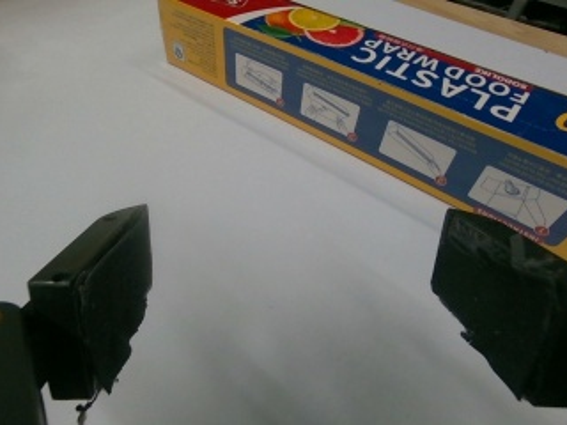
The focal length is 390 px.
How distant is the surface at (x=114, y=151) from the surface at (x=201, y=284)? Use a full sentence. The segment joining the surface at (x=201, y=284) and the surface at (x=114, y=151) has a length of 10.9 cm.
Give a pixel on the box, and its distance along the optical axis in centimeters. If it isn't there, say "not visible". (x=420, y=98), 18.9 cm
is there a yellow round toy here no
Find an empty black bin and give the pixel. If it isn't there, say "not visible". not visible
